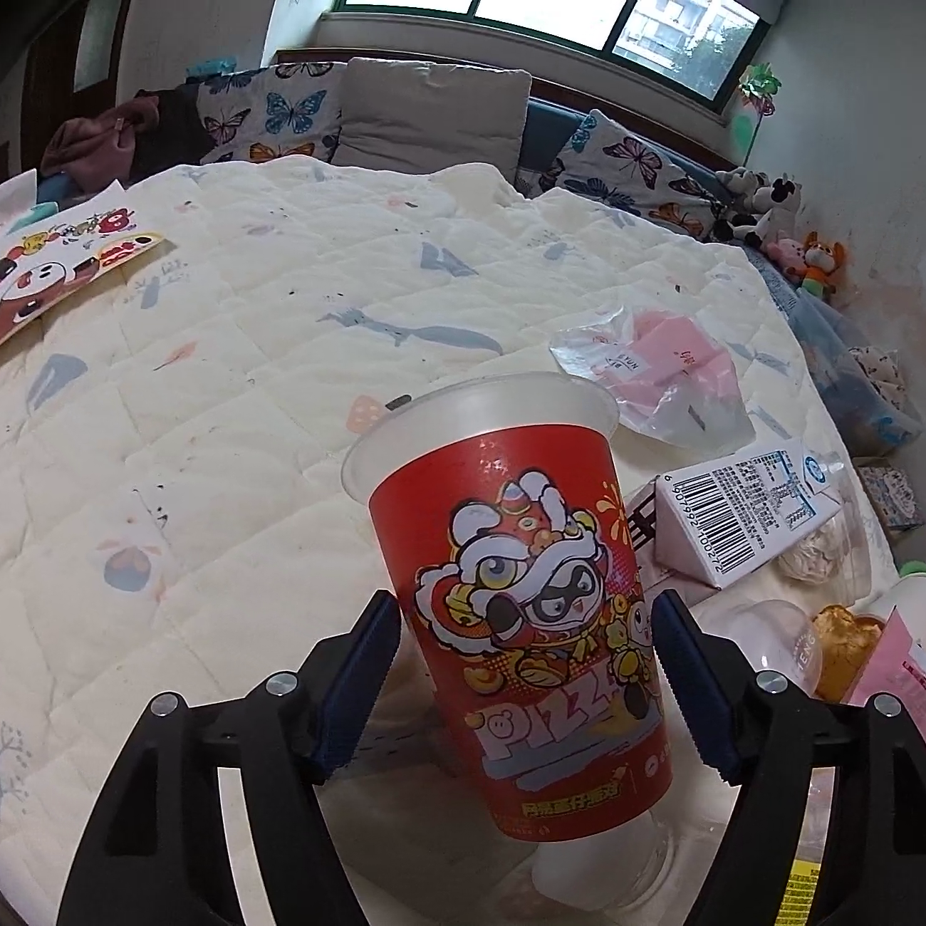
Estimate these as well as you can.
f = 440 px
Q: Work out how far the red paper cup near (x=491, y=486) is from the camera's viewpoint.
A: 10 cm
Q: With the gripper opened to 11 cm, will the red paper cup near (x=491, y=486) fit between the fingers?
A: yes
